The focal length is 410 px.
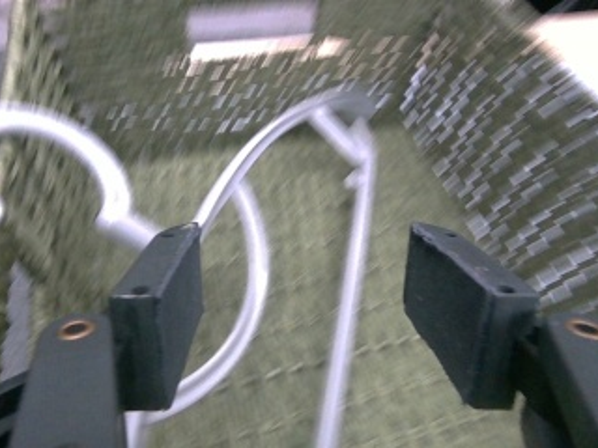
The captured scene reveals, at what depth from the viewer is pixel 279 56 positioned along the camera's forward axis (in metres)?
0.275

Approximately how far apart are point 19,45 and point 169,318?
0.171 m

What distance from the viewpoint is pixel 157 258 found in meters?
0.083

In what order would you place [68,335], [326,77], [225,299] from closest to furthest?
1. [68,335]
2. [225,299]
3. [326,77]

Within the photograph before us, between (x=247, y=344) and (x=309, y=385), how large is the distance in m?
0.039

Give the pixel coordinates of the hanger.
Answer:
(251,245)

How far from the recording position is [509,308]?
74mm

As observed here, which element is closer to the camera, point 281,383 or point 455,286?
point 455,286

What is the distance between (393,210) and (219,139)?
0.139 m

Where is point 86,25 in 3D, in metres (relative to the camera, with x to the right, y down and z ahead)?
(-0.117, -0.110, 0.216)

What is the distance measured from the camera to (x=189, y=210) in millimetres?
267

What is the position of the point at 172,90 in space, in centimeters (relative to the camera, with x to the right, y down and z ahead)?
(-8.5, -8.9, 26.6)

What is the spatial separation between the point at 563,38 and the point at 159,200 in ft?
1.644

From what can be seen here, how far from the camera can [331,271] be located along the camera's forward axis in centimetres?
25.5

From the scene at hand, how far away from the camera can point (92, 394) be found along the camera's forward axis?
0.172 ft

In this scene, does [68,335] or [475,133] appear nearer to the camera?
[68,335]

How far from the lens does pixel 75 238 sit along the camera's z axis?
0.213 metres

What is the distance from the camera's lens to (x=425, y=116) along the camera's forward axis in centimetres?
31.5
